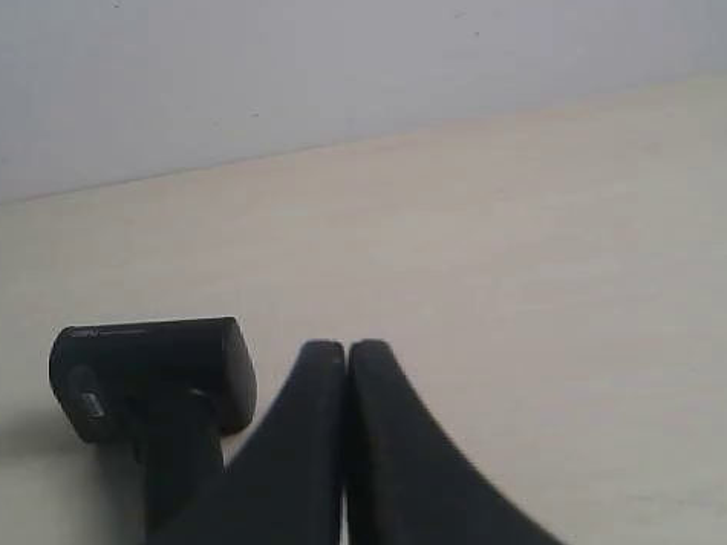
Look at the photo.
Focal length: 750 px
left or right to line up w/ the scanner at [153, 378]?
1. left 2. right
1

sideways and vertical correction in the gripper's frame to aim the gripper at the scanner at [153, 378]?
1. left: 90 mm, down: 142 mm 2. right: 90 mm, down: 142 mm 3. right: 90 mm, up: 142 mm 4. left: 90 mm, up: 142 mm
1

